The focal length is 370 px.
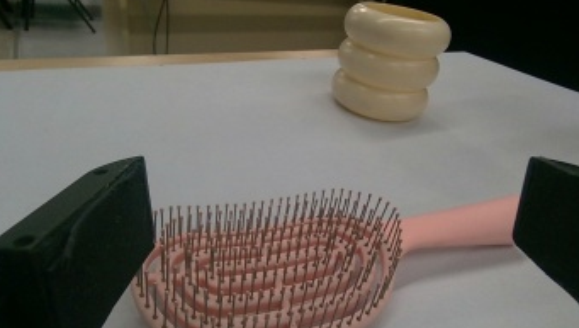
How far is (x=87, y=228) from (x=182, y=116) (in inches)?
10.71

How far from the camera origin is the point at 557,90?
0.570 m

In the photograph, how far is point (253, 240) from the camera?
7.19 inches

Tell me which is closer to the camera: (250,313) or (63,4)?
(250,313)

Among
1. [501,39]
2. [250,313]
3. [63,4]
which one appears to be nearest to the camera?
[250,313]

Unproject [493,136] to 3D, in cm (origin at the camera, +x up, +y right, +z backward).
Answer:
(2.9, 21.4, -38.3)

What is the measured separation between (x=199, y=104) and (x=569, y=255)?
12.70 inches

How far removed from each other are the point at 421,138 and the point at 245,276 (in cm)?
25.5

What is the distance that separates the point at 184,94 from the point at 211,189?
0.161m

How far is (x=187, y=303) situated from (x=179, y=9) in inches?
62.16

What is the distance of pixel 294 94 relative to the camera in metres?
0.406

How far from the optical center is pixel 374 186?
0.271 meters

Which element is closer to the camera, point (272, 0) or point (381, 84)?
point (381, 84)

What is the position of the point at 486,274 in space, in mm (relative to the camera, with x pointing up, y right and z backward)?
(-63, 113, -208)

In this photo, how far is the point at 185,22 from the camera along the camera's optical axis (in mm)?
1546

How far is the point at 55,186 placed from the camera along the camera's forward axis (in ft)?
0.724

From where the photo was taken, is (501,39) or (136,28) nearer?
(501,39)

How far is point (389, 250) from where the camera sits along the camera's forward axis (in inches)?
7.19

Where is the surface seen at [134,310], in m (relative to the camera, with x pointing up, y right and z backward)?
(-0.062, -0.066, -0.158)

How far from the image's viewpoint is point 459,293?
0.194 m

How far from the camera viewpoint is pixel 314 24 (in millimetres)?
1846

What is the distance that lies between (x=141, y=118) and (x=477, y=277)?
273mm

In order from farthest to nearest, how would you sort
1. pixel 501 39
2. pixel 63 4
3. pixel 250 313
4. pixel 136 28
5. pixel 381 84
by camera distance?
pixel 63 4
pixel 136 28
pixel 501 39
pixel 381 84
pixel 250 313
